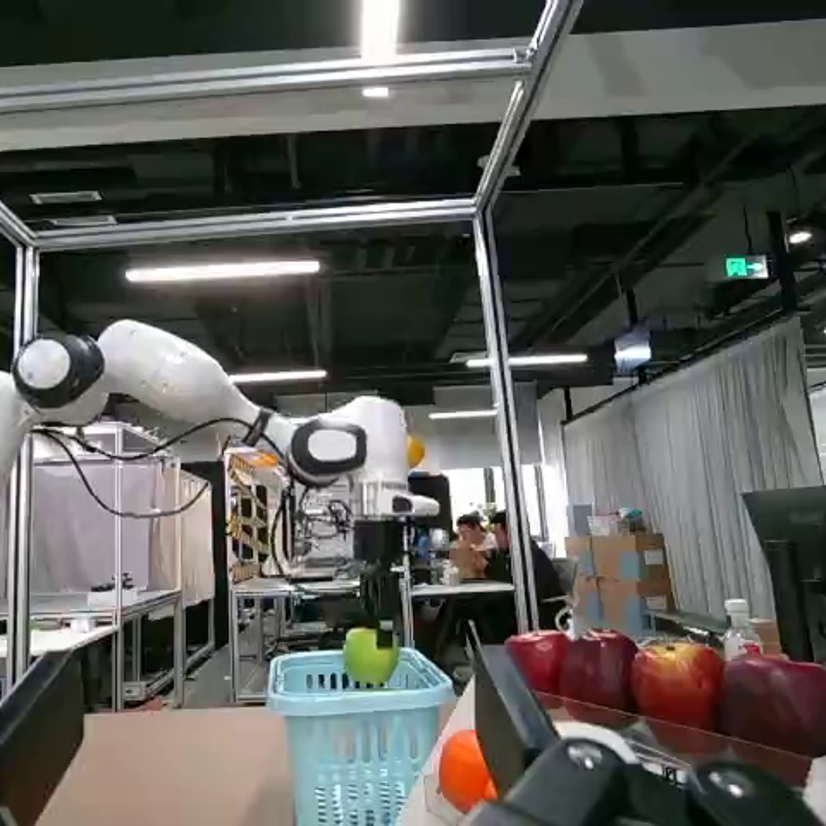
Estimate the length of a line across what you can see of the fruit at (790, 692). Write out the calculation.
True size ≈ 5.9 cm
Edge pixels: (781, 749), (796, 662)
Apparent size = √((796 - 781)² + (749 - 662)²) = 88 px
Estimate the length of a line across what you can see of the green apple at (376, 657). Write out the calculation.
True size ≈ 7.6 cm
Edge pixels: (343, 649), (396, 662)
Apparent size = √((396 - 343)² + (662 - 649)²) = 55 px
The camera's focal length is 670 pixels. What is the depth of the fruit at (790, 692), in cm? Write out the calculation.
Distance from the camera = focal length · true size / apparent size = 670 · 5.9 / 88 = 44.9 cm
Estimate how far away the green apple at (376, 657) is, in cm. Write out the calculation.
Distance from the camera = focal length · true size / apparent size = 670 · 7.6 / 55 = 92.6 cm
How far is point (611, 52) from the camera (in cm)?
267.0
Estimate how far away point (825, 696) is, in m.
0.439
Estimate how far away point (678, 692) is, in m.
0.505
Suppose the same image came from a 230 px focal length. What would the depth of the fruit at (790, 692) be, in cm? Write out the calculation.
Distance from the camera = focal length · true size / apparent size = 230 · 5.9 / 88 = 15.4 cm
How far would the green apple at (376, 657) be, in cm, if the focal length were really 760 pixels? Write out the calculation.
Distance from the camera = focal length · true size / apparent size = 760 · 7.6 / 55 = 105.0 cm
